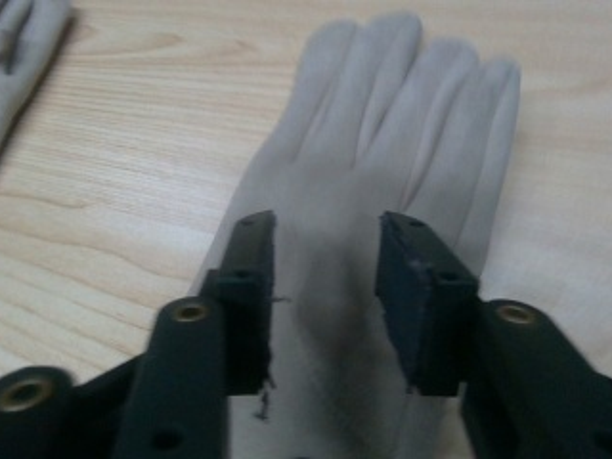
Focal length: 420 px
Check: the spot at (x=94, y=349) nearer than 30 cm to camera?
yes
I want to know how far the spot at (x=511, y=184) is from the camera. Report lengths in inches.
5.8 in
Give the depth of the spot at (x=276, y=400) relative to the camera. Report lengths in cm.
9.5 cm
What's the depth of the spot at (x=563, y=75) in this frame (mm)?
166 mm
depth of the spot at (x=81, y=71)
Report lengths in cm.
19.5 cm
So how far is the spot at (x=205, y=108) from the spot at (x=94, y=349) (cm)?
10.5 cm
